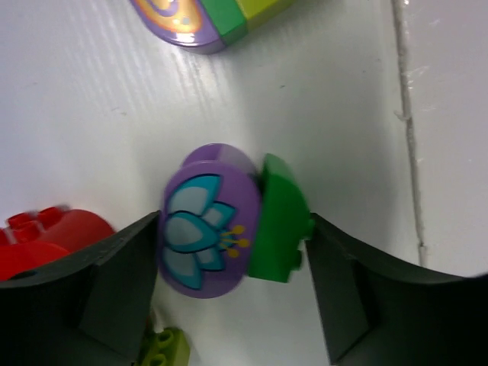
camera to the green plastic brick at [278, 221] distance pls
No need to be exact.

Maybe 11 centimeters.

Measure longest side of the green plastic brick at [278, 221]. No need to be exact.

I'd say 4 centimeters.

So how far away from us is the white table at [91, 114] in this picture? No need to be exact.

It's roughly 13 centimeters from the lens.

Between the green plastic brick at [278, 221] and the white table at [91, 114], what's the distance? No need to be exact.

Roughly 10 centimeters in a straight line.

